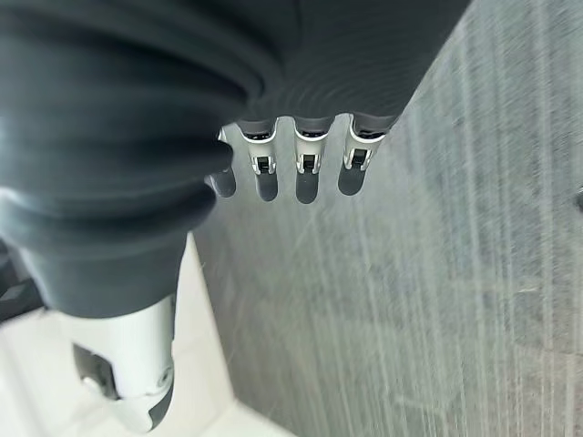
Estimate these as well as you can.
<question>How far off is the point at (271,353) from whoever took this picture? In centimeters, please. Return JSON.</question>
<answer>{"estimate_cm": 121.2}</answer>
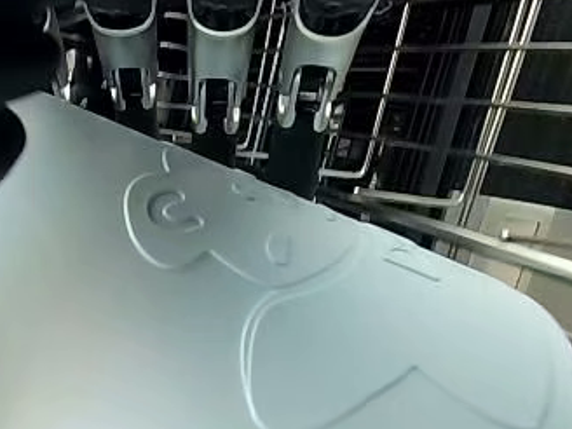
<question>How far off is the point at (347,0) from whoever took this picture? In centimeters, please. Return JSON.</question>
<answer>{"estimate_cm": 10.9}</answer>
